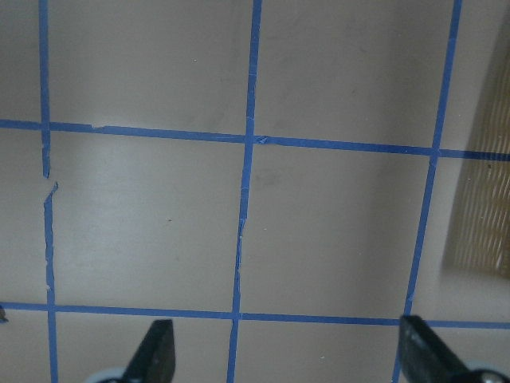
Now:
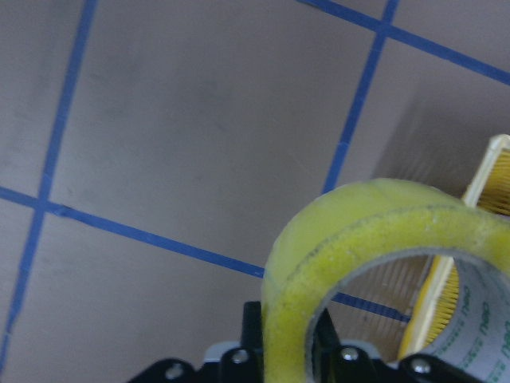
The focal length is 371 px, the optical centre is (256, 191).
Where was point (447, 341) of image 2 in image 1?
out of view
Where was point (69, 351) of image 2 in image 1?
[285, 240]
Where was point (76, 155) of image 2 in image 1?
[266, 97]
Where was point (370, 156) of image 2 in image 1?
[470, 46]
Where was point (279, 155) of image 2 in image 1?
[406, 61]
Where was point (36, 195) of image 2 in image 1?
[244, 133]
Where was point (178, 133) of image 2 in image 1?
[333, 64]
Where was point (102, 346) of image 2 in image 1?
[307, 231]
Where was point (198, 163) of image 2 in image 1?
[350, 81]
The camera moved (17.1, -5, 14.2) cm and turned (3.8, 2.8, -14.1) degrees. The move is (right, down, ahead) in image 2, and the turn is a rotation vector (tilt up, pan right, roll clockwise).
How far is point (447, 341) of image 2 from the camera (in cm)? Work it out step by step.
Match in image 1: out of view, so can't triangulate
Depth by eye ≈ 17.9 cm
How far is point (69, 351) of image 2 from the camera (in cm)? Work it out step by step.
Match in image 1: (285, 240)
Lens distortion: small
With the camera's turn undone = (285, 240) rotated by (-3.8, -2.8, 14.1) degrees = (251, 268)
Shift in x = 251 - 69 = 182 px
Pixels from centre = 251 - 256 = -5 px
Depth = (focal length × move right - pixels from centre × move ahead) / shift = (371 × 17.1 - (-5) × 14.2) / 182 = (6344.1 - (-71)) / 182 = 6415.1 / 182 = 35.2 cm
